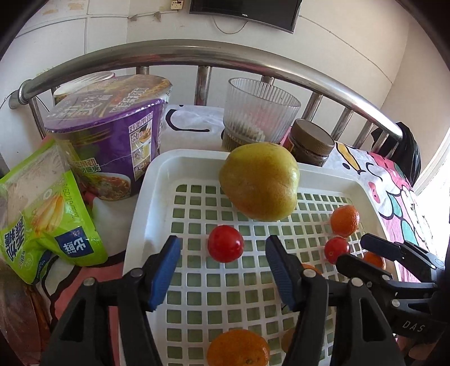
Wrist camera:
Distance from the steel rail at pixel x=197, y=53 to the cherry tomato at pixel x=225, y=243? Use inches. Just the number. 13.4
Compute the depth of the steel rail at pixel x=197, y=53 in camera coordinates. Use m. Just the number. 0.253
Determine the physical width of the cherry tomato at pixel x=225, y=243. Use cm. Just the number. 2.9
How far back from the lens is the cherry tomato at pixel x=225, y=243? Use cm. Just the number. 12.6
